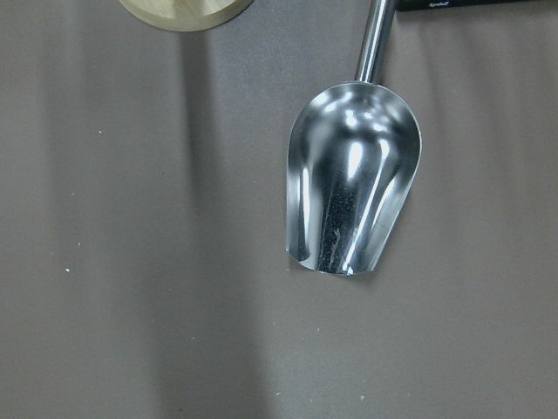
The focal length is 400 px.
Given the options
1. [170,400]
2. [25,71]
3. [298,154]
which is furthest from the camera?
[25,71]

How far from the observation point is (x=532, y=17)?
1.124ft

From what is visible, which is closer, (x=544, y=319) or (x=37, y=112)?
(x=544, y=319)

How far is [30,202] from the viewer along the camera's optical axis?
34.3cm

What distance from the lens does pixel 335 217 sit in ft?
1.032

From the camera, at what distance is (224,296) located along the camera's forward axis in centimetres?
33.4

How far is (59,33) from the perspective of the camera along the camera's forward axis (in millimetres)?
353

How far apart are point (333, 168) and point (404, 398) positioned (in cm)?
19.3

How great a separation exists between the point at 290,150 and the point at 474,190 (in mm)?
158

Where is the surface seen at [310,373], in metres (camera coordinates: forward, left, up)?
(0.327, -0.025, -0.134)

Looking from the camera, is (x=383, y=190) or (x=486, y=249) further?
(x=486, y=249)

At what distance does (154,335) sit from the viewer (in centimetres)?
33.3

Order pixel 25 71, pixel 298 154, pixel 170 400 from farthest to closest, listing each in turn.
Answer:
pixel 25 71 → pixel 170 400 → pixel 298 154

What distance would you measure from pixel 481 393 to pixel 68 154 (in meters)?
0.395

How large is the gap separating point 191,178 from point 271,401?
0.194 m

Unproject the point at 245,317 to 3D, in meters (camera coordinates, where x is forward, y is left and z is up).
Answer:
(0.332, 0.029, -0.090)

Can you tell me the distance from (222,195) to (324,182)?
0.288 ft

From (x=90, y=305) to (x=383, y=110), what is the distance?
28.3 centimetres

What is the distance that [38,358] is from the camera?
333mm

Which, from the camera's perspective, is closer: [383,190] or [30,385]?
[383,190]

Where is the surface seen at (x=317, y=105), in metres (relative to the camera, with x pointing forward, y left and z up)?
(0.303, -0.028, 0.077)

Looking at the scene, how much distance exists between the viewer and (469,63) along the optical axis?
341 millimetres

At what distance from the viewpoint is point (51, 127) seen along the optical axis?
1.137 ft
